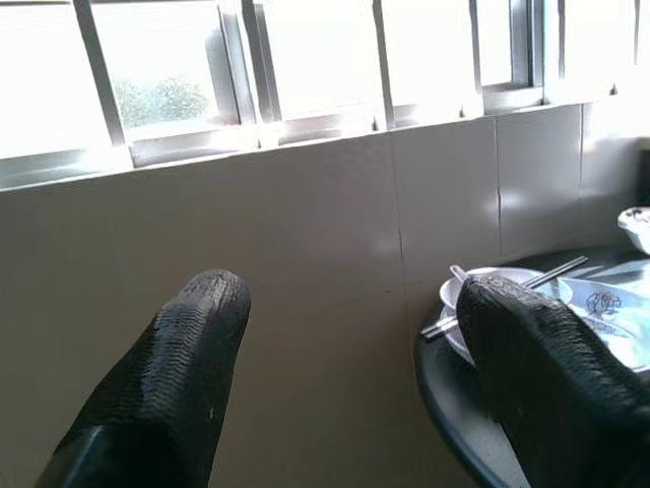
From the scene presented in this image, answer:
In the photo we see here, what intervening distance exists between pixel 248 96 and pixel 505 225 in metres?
0.467

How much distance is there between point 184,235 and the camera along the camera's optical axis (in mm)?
509

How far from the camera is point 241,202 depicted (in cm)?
52.6

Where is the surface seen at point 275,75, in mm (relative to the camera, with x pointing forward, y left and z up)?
(579, 74, 236)

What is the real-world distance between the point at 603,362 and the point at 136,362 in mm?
73

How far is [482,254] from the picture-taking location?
695 mm

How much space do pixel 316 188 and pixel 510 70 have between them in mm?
504

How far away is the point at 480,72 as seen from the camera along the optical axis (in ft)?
2.251

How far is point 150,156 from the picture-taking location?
1.784 feet

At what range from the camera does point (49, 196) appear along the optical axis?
451mm

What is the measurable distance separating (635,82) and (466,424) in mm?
863

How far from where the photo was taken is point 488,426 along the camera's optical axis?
351 millimetres

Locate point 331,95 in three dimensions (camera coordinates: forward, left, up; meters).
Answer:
(0.680, -0.006, 0.244)

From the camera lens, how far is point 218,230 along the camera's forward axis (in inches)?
20.57

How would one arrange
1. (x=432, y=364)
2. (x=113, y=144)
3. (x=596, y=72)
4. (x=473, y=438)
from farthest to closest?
(x=596, y=72) → (x=113, y=144) → (x=432, y=364) → (x=473, y=438)

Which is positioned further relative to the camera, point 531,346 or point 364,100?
point 364,100

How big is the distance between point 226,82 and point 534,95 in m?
0.570

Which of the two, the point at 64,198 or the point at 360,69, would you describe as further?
the point at 360,69

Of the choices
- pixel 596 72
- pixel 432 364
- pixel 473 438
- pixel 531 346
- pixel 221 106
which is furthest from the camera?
pixel 596 72

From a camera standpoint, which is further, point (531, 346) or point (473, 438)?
point (473, 438)

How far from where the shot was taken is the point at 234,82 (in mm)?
592

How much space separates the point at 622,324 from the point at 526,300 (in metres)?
0.461

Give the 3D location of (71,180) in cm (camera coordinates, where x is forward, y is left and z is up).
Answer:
(45.6, 28.5, 7.0)
